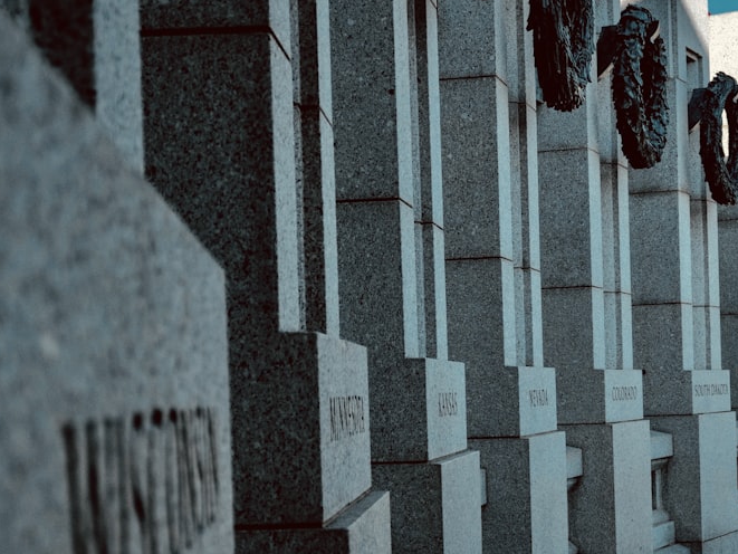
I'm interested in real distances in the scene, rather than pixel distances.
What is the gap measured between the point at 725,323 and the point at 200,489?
2180 cm

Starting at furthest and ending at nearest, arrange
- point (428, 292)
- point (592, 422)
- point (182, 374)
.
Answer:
1. point (592, 422)
2. point (428, 292)
3. point (182, 374)

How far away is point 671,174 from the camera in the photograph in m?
19.4

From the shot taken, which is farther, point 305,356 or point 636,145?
point 636,145

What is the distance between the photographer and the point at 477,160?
38.6 ft

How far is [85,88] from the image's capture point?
2.33 metres

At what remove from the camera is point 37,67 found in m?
1.28

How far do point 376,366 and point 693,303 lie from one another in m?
13.3

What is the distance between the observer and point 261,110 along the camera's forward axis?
4833 mm

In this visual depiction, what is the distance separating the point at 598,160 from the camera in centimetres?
1633

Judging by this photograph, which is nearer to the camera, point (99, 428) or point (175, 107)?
point (99, 428)

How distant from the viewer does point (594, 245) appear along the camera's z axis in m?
15.4

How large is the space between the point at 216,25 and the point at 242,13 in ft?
0.35

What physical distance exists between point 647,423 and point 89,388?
590 inches

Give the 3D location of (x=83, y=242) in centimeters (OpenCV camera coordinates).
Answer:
(-30, -4, 143)

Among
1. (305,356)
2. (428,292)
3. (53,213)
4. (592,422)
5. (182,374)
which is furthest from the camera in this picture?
(592,422)

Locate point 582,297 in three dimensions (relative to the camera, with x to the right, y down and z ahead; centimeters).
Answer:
(236, 23, 1532)

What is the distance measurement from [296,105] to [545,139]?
997 centimetres

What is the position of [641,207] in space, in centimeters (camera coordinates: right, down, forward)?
(386, -99, 1960)

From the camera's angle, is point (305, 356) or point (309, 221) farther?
point (309, 221)

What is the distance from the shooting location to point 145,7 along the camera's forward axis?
16.2ft

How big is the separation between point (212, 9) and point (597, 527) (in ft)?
35.7

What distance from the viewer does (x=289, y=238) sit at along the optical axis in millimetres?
5085
